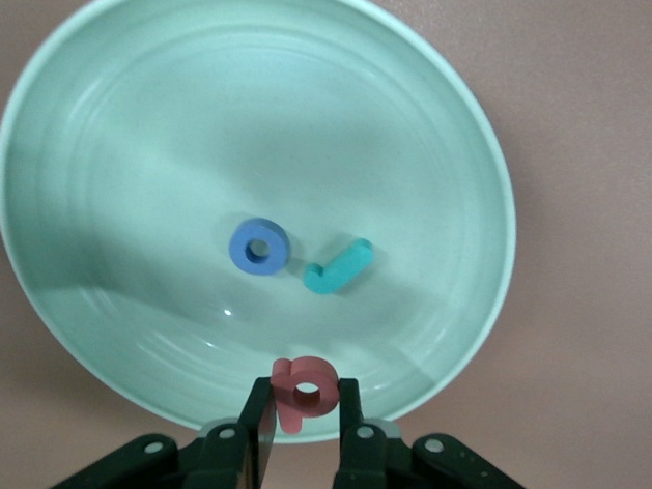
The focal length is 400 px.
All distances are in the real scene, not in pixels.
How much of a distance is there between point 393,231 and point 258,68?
8.2 centimetres

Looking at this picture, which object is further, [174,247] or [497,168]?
[174,247]

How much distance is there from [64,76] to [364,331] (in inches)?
6.07

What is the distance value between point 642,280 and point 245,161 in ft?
0.614

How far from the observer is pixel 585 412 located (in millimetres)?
220

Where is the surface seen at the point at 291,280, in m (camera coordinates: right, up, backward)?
(-0.016, -0.016, -0.183)

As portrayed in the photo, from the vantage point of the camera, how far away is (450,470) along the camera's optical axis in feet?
0.318

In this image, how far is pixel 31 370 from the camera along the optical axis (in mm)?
220

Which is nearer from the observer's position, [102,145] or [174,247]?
[102,145]

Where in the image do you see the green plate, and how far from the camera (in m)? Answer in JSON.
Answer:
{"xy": [468, 151], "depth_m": 0.141}

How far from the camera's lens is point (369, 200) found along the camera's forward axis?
0.165 meters

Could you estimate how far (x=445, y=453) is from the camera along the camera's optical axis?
0.104 meters

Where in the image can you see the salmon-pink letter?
(304, 390)

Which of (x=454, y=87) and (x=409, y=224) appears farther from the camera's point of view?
(x=409, y=224)

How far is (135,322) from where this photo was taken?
190 mm

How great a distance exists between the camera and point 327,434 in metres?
0.194

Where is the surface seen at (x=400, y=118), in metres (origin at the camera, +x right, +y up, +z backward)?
(0.027, 0.046, -0.147)

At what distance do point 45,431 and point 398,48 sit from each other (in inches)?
11.15

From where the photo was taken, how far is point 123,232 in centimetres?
17.4
